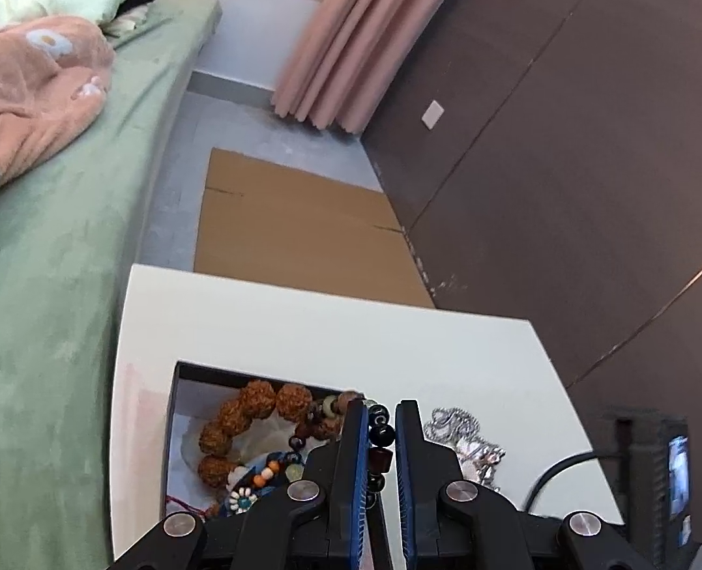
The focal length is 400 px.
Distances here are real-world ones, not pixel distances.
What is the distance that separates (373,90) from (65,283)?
1.55m

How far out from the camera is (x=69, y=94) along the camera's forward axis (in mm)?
348

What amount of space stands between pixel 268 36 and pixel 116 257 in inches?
57.82

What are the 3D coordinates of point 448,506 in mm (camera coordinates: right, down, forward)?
(19, 45, 71)

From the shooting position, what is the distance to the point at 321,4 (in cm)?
124.7

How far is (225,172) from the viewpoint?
1.18 m

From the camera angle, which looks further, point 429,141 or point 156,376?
point 429,141

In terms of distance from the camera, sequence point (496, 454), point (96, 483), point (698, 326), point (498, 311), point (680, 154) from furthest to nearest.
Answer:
point (498, 311)
point (680, 154)
point (698, 326)
point (496, 454)
point (96, 483)

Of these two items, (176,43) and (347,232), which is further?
(347,232)

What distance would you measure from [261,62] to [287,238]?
0.89m

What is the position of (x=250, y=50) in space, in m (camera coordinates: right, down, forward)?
(-0.420, -0.957, 1.403)

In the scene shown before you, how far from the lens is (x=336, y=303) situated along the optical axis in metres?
0.35

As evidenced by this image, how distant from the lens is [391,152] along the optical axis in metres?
1.54

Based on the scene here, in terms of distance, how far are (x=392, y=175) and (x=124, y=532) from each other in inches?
58.62

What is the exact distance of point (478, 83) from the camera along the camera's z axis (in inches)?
44.56

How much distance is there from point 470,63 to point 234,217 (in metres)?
0.92

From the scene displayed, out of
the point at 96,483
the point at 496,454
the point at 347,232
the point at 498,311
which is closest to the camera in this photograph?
the point at 96,483

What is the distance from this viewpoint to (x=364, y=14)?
4.127 feet

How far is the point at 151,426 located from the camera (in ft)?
0.67

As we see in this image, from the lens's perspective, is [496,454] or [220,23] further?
[220,23]

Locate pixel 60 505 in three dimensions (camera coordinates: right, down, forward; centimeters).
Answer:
(-15.7, 11.2, 14.7)

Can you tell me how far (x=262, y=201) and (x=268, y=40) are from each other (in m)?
0.78

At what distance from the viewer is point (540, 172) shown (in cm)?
88.9
